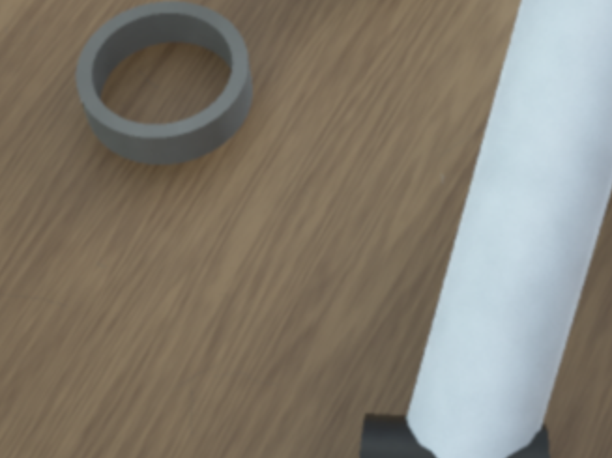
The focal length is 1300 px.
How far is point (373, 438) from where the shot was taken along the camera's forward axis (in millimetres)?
520

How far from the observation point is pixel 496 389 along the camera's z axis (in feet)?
1.65

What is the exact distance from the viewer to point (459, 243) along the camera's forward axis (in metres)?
0.52

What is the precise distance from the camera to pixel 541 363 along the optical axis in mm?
508

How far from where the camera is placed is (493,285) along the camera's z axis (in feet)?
1.64

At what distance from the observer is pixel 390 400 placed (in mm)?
615

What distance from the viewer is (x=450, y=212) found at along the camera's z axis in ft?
2.20

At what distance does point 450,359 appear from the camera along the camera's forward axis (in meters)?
0.51
